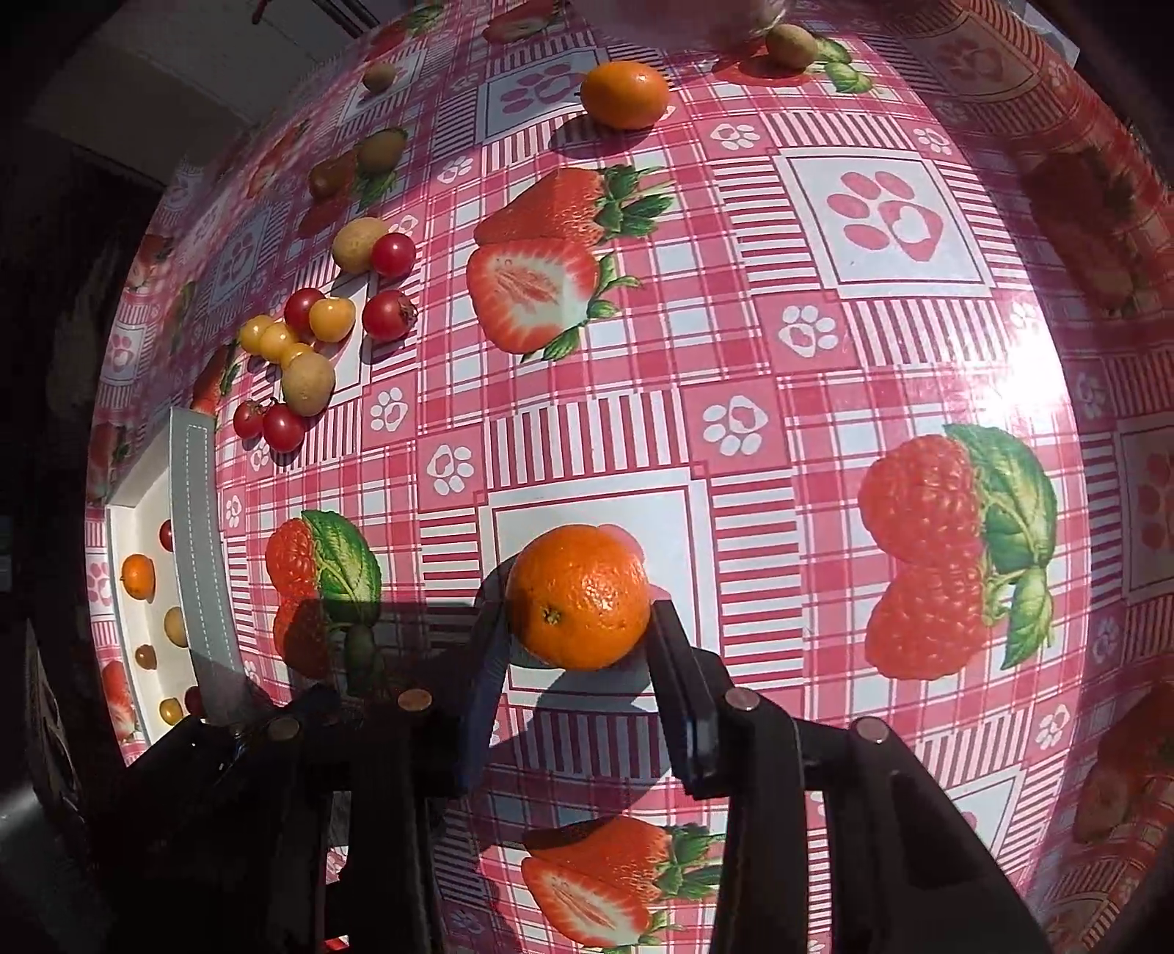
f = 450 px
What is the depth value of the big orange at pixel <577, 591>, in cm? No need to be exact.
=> About 10 centimetres from the camera.
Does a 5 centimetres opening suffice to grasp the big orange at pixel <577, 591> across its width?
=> Yep.
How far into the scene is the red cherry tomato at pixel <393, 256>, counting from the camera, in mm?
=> Around 159 millimetres.
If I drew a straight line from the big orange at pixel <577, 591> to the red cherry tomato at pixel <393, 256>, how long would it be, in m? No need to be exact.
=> Just about 0.16 metres.
